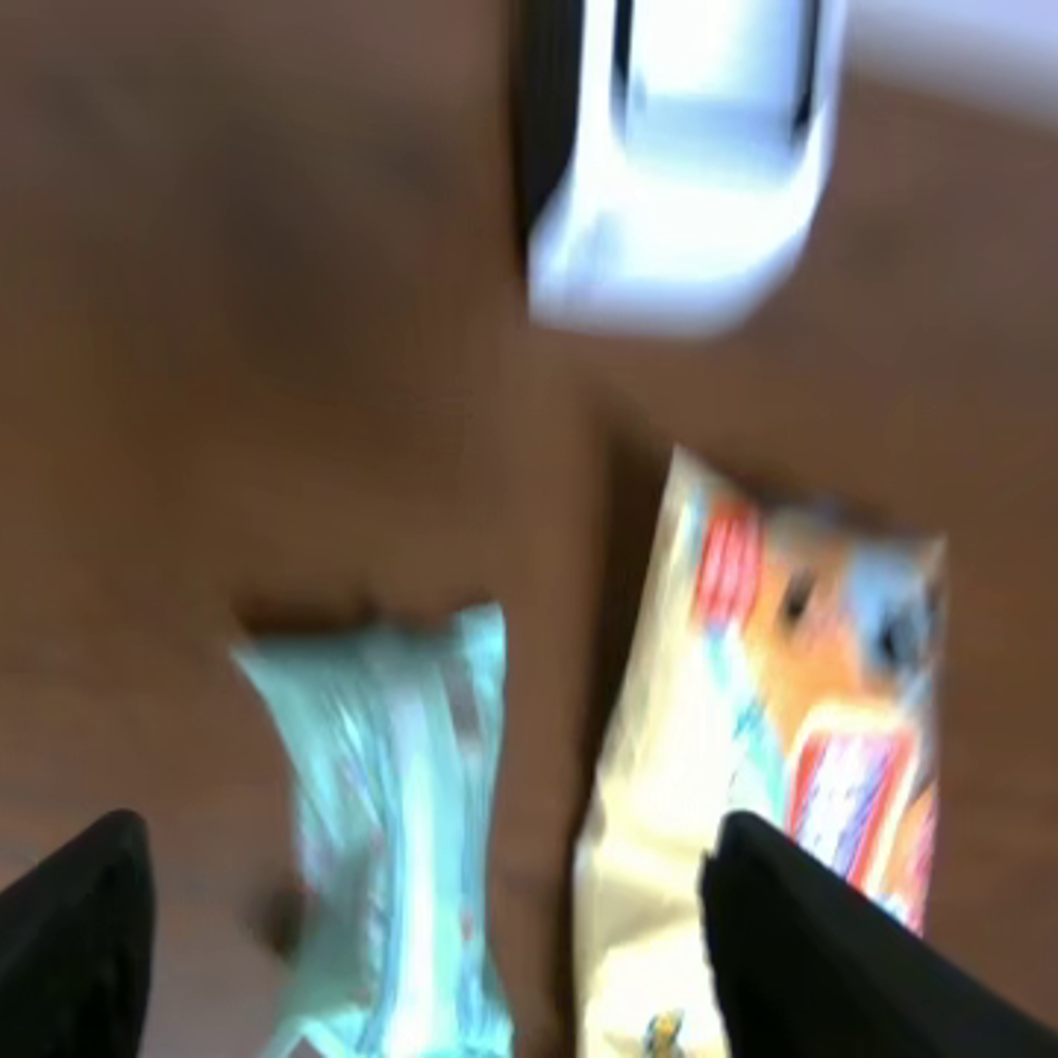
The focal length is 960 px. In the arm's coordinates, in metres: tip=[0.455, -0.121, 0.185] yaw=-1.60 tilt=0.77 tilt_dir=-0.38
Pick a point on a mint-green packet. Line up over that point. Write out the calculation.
Mint-green packet: pixel (386, 695)
Going straight down, the gripper lands at: (199, 808)
Offset right in the picture ≈ 0.043 m
Offset up in the picture ≈ 0.030 m
Picture right, in the arm's axes = (cos(yaw), sin(yaw)) = (cos(-1.60), sin(-1.60)) = (-0.029, -1.000)
Picture up, in the arm's axes = (-sin(yaw), cos(yaw)) = (1.000, -0.029)
Move = offset right × picture right + offset up × picture up = 0.043 × (-0.029, -1.000) + 0.030 × (1.000, -0.029) = (0.029, -0.044) m
Goal = tip + move = (0.455, -0.121) + (0.029, -0.044) = (0.484, -0.165) m
Length of the move = √(0.029² + (-0.044)²) = 0.053 m
Lined up already (within 0.02 m)? 0.053 ≥ 0.02, so no
